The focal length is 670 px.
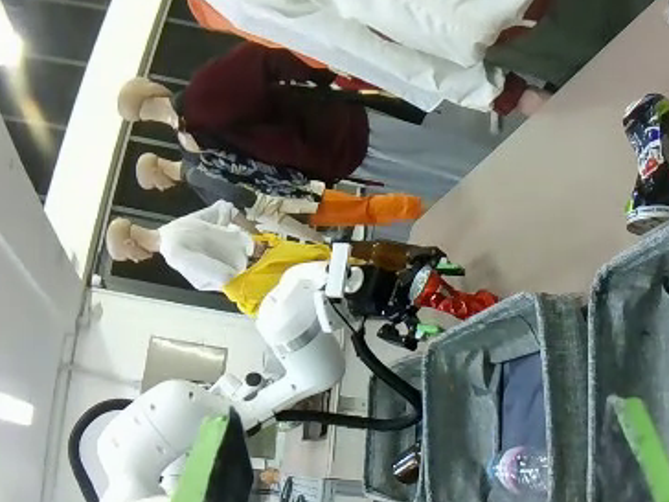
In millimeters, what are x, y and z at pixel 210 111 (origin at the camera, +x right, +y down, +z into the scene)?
(-402, -444, 2085)

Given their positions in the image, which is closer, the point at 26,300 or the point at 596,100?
the point at 596,100

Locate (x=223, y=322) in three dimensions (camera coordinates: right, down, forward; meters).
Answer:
(-1.016, 0.648, 5.988)

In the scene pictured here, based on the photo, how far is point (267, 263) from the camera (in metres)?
2.656

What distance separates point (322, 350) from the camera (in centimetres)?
104.0

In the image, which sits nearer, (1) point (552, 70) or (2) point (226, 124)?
(1) point (552, 70)

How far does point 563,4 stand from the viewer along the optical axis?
0.759 meters

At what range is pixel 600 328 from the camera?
52.1 cm

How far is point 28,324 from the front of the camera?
4.286 m

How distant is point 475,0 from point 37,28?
18.066ft

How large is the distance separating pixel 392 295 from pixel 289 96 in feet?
4.167

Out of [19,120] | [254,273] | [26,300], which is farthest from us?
[19,120]

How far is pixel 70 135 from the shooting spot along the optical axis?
211.48 inches

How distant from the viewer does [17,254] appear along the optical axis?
12.831 ft

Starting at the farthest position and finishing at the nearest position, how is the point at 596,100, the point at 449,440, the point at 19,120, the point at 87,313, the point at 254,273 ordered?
the point at 87,313
the point at 19,120
the point at 254,273
the point at 449,440
the point at 596,100

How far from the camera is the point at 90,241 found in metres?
5.345

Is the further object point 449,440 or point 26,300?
point 26,300

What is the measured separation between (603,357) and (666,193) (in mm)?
154

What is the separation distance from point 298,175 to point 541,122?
147.7 cm

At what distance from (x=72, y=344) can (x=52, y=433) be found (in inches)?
34.16

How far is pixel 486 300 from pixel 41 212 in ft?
13.374

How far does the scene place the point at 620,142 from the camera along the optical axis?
2.183ft

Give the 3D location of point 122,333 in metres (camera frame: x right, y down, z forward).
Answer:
(-1.914, 0.735, 5.764)
